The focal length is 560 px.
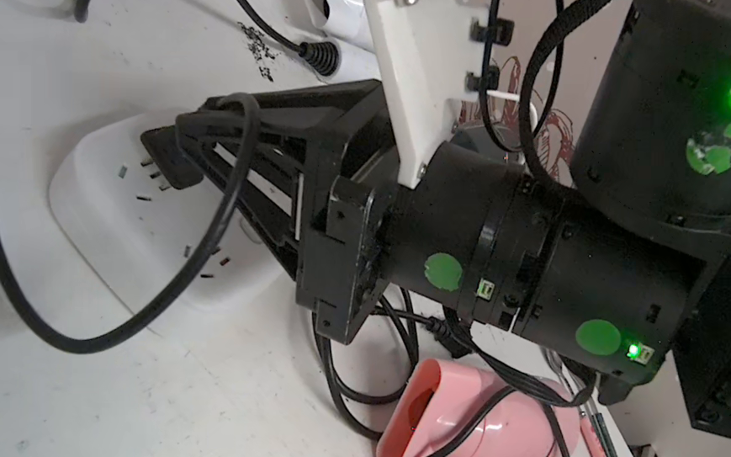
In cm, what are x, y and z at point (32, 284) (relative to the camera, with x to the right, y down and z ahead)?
(-13.4, 2.3, 24.5)

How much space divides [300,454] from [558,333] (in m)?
0.161

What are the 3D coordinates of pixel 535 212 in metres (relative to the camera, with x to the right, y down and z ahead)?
(0.060, -0.004, 0.194)

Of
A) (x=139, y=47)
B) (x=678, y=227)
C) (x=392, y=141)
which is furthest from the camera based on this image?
(x=139, y=47)

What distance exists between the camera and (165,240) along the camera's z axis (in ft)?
0.868

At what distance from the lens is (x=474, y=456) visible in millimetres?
323

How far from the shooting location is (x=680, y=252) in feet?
0.591

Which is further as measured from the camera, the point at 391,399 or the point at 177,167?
the point at 391,399

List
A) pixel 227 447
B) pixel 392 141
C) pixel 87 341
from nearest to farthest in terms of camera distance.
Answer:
pixel 392 141
pixel 87 341
pixel 227 447

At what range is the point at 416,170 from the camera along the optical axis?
196 mm

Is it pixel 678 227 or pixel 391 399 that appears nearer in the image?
pixel 678 227

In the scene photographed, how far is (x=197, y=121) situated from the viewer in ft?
0.794

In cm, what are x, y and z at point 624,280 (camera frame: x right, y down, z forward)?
(8.8, 1.7, 18.2)

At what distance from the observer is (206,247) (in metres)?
0.234

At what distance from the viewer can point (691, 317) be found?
193 millimetres

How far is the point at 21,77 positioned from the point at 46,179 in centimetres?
5.2

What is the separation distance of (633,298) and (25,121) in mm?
272

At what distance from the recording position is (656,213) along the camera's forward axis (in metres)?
0.162

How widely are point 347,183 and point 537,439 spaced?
249 millimetres

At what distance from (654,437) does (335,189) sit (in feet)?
2.133

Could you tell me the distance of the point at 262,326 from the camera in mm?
318

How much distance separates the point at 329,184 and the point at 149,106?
0.625 feet

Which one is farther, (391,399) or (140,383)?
(391,399)
